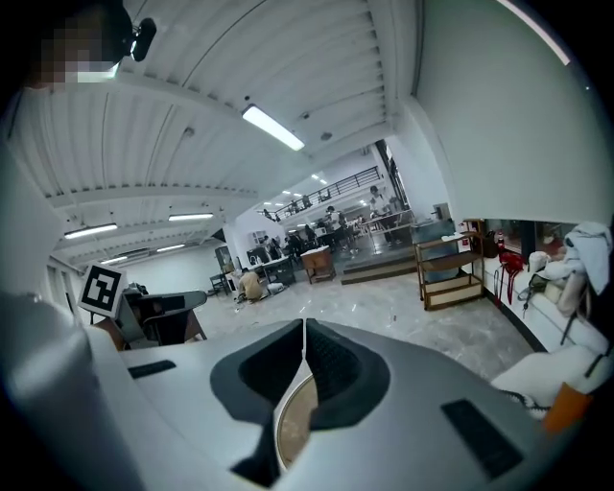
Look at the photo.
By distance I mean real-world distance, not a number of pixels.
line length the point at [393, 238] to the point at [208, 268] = 5.5 meters
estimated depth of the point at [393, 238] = 3.2 meters
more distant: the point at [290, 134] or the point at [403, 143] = the point at [403, 143]
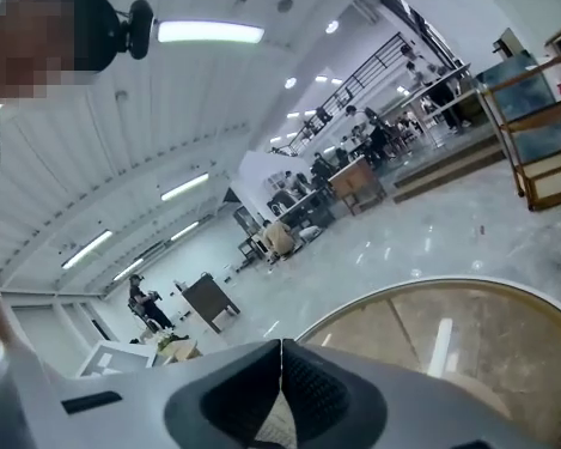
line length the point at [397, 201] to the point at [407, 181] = 0.3 meters
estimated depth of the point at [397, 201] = 2.0 meters
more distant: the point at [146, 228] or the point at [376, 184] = the point at [146, 228]
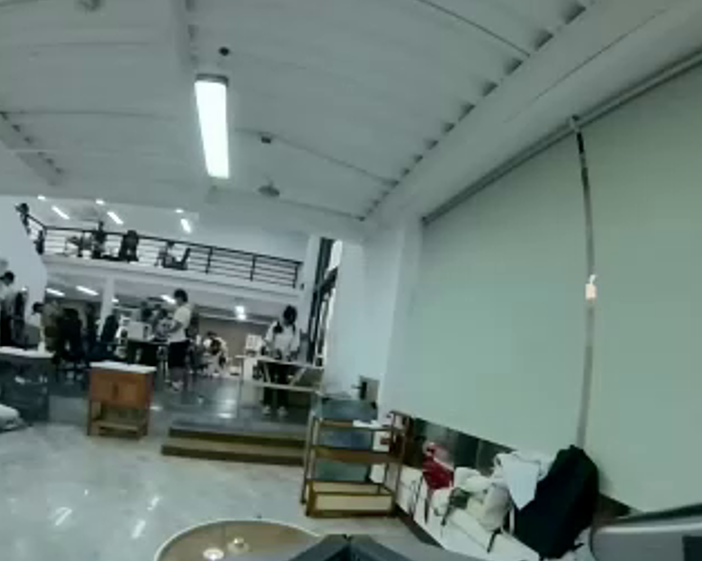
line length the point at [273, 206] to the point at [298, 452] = 2.7 meters
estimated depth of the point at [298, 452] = 3.0 meters
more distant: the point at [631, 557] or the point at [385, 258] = the point at [385, 258]
